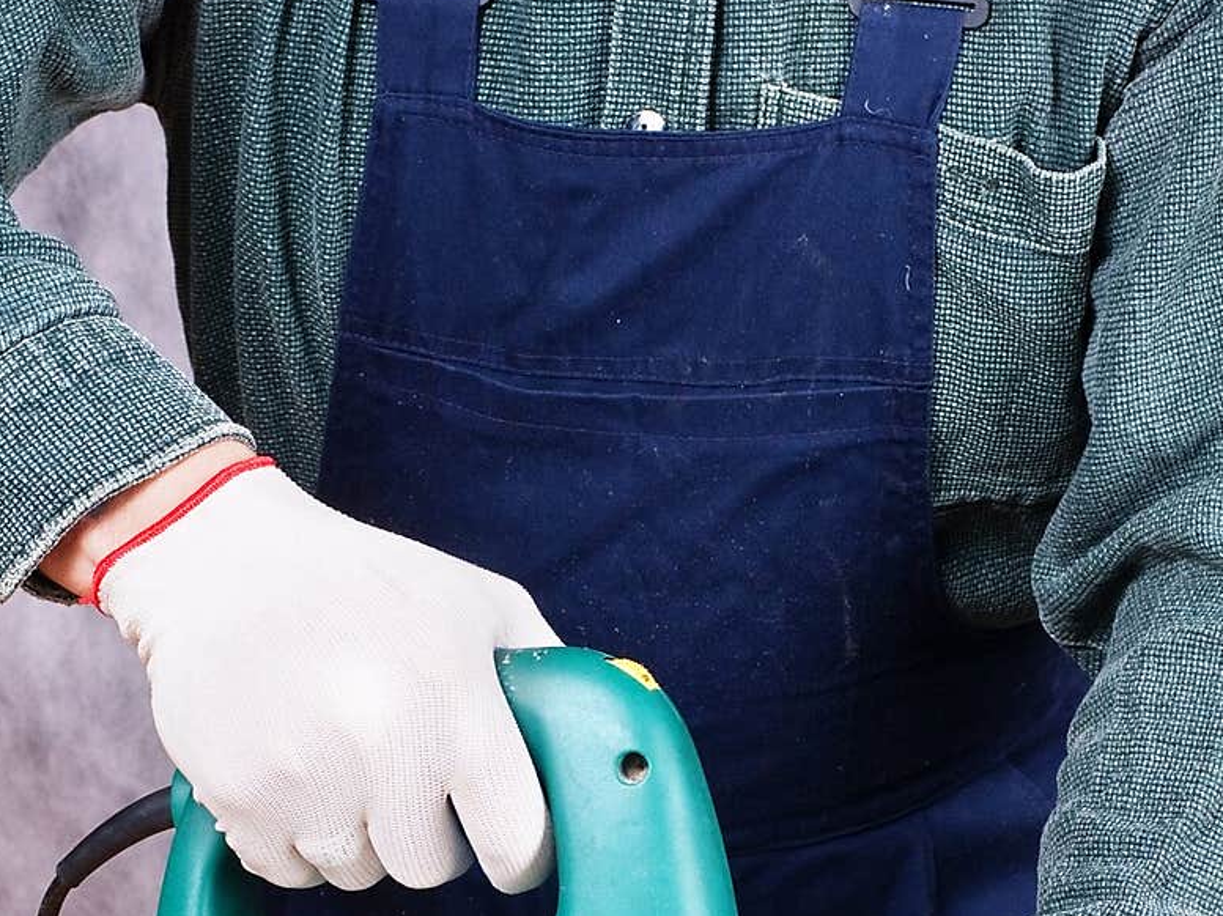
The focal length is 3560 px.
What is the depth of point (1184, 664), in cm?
130.1
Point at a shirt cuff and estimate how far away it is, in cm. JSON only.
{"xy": [44, 447], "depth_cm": 120.2}
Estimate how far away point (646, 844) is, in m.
1.17
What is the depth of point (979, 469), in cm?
141.5
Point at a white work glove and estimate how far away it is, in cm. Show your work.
Pixel: (336, 691)
Edge pixels: (156, 534), (542, 875)
Apparent size = √((542 − 156)² + (875 − 534)²) = 515 px
True size ≈ 17.1 cm
Depth = focal length × true size / apparent size = 3560 × 17.1 / 515 = 118.2 cm
